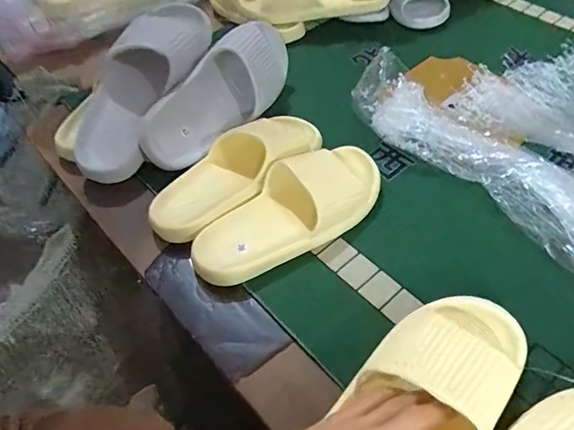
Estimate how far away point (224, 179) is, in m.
0.514
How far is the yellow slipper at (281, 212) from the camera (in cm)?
51.1
